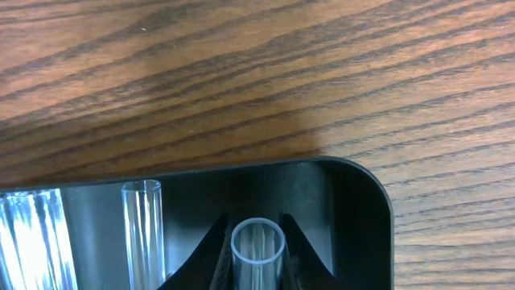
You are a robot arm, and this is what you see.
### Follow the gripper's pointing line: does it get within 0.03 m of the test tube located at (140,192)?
no

